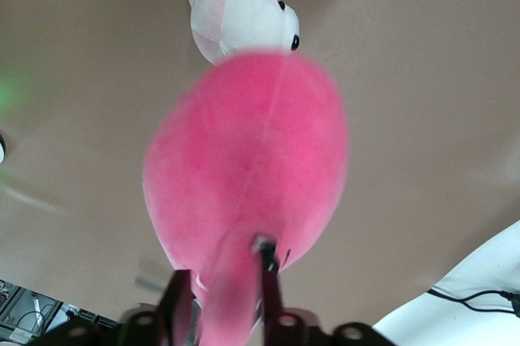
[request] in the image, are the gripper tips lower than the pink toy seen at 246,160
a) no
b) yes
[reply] b
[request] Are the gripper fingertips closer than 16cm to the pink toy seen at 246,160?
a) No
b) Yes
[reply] b
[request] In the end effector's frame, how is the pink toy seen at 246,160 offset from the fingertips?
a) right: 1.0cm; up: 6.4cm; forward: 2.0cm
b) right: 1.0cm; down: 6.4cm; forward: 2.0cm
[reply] a
